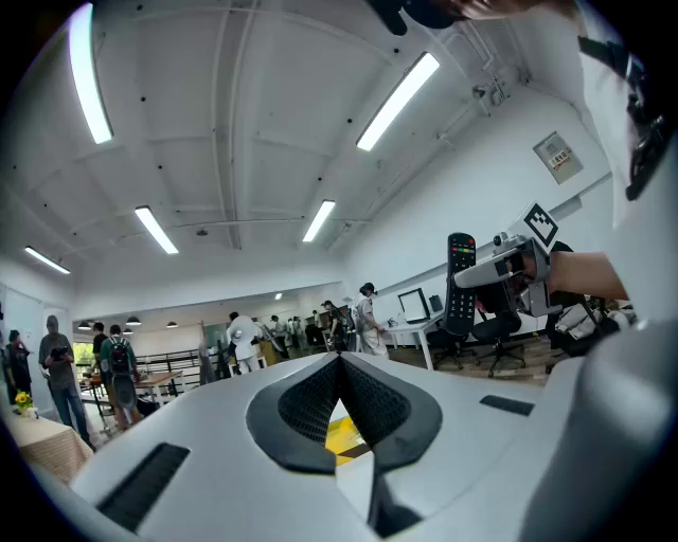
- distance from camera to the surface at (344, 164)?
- 230.6 centimeters.
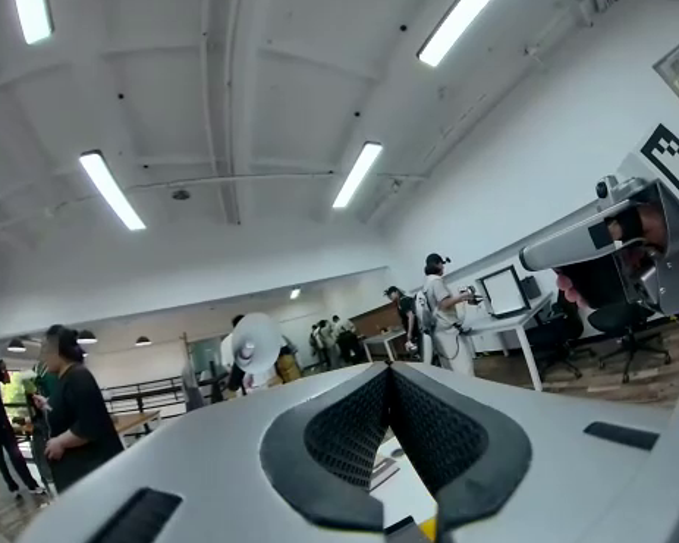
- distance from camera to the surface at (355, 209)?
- 421.5 centimeters.
